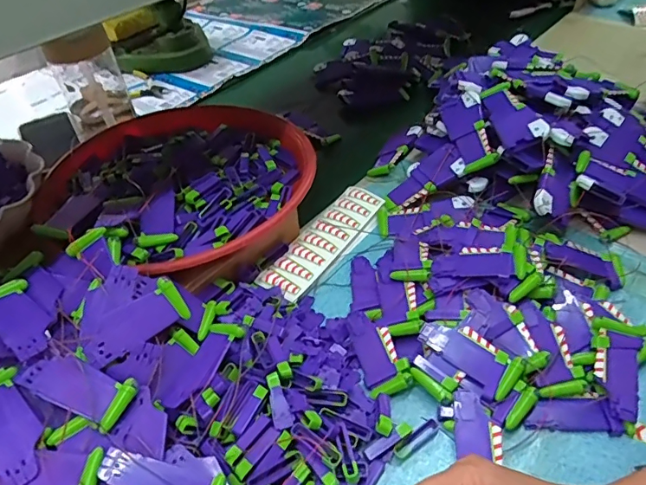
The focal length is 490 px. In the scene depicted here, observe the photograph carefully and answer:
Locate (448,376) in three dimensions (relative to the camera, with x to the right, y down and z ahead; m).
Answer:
(0.112, 0.120, 0.437)

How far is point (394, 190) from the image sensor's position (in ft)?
2.103

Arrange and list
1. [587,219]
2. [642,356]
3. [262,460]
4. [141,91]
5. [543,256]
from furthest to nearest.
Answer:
[141,91] > [587,219] > [543,256] > [642,356] > [262,460]

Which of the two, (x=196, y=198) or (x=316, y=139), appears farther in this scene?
(x=316, y=139)

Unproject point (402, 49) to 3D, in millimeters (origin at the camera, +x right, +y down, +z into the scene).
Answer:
(151, -366, 929)

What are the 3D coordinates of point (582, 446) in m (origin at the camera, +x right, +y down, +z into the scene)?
(0.217, 0.170, 0.408)

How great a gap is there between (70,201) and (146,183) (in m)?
0.084

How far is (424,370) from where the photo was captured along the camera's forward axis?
44.4 cm

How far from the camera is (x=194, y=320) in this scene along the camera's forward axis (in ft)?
1.527

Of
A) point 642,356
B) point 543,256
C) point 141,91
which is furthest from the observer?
point 141,91

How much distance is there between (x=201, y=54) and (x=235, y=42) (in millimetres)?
113

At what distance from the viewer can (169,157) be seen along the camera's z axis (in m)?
0.599

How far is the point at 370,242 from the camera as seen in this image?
58.4 centimetres

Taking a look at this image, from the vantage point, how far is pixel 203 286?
1.653 ft

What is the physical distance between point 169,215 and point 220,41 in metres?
0.726

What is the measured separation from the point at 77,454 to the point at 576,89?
697mm

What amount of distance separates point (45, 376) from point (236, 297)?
0.182 meters

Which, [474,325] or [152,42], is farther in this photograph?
[152,42]

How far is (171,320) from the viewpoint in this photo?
0.433 m

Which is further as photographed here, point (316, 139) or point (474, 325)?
point (316, 139)

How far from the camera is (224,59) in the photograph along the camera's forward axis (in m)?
1.028

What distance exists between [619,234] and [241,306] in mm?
438

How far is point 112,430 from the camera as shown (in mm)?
377
